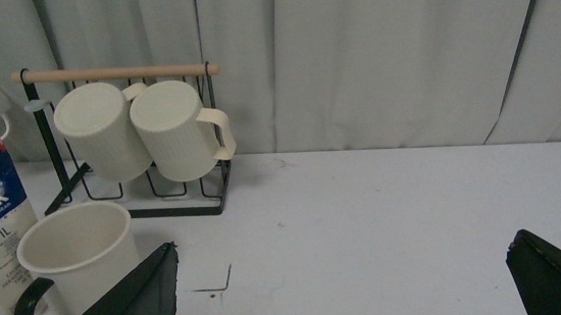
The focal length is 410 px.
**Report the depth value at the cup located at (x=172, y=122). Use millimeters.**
It's 418 mm away.

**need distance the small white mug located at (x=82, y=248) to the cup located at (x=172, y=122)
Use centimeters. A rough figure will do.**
Around 15 cm.

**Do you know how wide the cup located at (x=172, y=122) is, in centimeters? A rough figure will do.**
Something like 8 cm.

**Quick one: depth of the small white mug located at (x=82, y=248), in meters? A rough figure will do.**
Close to 0.40 m.

